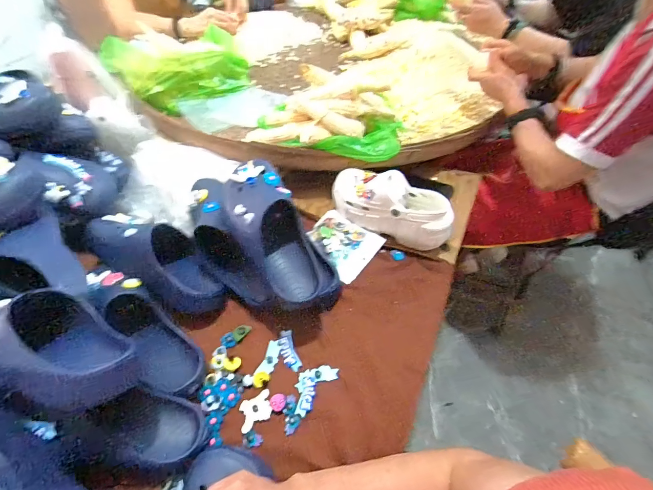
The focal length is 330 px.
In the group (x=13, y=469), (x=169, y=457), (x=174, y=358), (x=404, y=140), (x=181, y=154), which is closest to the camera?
(x=13, y=469)

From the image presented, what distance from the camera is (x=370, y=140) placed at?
2.252ft

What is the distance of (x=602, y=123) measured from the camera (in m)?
0.551

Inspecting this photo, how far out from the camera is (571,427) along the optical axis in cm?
100.1

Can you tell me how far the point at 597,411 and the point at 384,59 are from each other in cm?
130.6

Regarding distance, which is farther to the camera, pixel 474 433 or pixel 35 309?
pixel 474 433

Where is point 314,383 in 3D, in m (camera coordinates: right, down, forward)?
(-0.017, 0.204, 0.493)

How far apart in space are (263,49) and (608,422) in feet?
5.533

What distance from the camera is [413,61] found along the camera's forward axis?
3.270ft

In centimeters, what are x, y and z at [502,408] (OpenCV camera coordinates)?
(56.0, 52.0, 106.0)

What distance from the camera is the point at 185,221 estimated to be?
66.6 cm

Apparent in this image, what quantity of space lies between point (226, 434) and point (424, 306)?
1.197 ft

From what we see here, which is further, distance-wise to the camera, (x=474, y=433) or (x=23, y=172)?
(x=474, y=433)

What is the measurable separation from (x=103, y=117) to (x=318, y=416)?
73.9 centimetres

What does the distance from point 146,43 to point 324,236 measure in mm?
783

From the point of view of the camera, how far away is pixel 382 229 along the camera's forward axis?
2.131 ft

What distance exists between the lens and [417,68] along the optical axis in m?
0.974

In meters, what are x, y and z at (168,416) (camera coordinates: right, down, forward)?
(-0.213, 0.231, 0.449)

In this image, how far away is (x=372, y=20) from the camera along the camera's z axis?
112.9 centimetres

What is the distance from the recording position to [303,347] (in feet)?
1.743

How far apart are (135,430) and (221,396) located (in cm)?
11.0

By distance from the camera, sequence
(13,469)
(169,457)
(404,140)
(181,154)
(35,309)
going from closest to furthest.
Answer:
(13,469), (35,309), (169,457), (181,154), (404,140)

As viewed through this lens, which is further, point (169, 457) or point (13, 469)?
point (169, 457)
